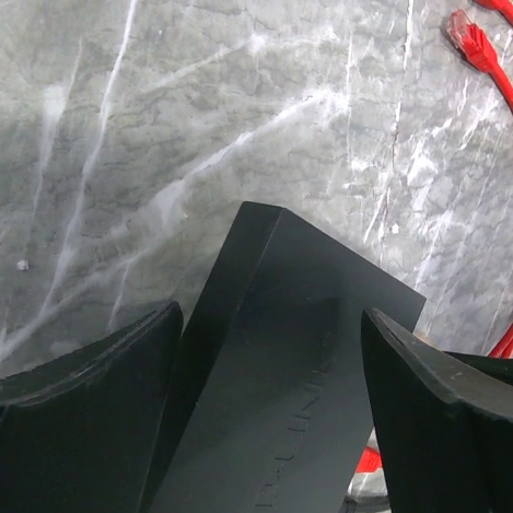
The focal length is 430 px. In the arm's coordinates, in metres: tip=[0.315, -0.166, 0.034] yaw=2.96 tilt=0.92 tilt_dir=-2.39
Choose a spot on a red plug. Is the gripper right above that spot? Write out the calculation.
Red plug: at (471, 41)
Where the gripper would land: (266, 316)
Offset right in the image ≈ 0.128 m
Offset up in the image ≈ 0.117 m
Image right, in the arm's axes = (cos(yaw), sin(yaw)) = (cos(2.96), sin(2.96)) = (-0.984, 0.181)
Image up, in the arm's axes = (-sin(yaw), cos(yaw)) = (-0.181, -0.984)
Move = offset right × image right + offset up × image up = 0.128 × (-0.984, 0.181) + 0.117 × (-0.181, -0.984) = (-0.147, -0.092) m
New position = tip + move = (0.315, -0.166) + (-0.147, -0.092) = (0.168, -0.258) m
Length of the move = √((-0.147)² + (-0.092)²) = 0.173 m
Lined up (within 0.02 m)? 0.173 ≥ 0.02, so no
